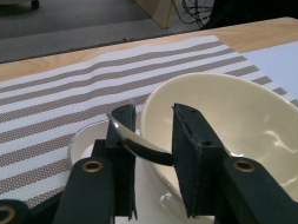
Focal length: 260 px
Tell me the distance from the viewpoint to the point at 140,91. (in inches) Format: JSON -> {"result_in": 10.8}
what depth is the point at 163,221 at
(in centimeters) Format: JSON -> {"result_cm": 18.2}
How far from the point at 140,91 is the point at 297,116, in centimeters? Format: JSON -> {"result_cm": 14.5}
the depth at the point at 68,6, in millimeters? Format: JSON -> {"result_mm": 1608}
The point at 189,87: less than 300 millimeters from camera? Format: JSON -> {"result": true}
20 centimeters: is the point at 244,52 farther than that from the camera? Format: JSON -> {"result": true}
